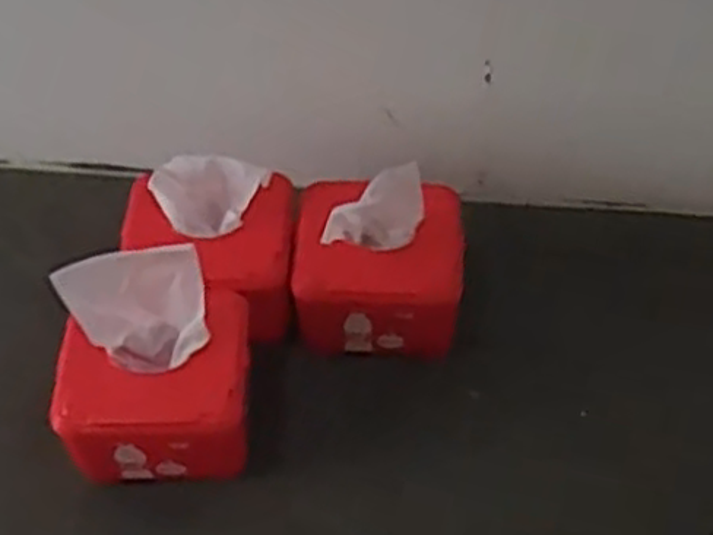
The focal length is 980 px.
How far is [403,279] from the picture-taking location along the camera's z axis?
0.74 metres

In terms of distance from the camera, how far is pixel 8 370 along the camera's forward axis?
0.82 meters

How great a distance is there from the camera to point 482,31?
0.78m

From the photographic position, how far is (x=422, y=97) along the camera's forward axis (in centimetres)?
81.4

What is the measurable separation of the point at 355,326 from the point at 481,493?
0.517 feet

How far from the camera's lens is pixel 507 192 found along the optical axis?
0.88 meters

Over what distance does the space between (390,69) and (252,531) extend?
1.282 feet

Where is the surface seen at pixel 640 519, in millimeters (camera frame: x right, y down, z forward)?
(208, 185, 717)

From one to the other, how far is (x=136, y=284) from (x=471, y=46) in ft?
1.07

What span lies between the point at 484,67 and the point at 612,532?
1.219 ft

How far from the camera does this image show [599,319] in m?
0.83

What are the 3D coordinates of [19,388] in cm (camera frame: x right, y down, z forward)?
(-27.9, 10.0, 82.0)

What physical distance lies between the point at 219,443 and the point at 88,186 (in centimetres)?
35.3

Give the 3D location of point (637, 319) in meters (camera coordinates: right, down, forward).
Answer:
(0.237, 0.044, 0.823)

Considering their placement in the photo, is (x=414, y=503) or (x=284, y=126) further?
(x=284, y=126)

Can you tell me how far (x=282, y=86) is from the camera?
88.9 centimetres

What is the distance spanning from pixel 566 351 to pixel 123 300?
361mm

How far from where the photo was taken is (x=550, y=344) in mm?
814

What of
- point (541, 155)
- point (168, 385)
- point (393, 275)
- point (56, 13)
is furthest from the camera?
point (56, 13)

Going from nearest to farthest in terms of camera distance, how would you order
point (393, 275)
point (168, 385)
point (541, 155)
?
point (168, 385)
point (393, 275)
point (541, 155)

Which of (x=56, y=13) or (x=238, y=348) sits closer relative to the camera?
(x=238, y=348)

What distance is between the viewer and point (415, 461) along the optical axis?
75.2cm
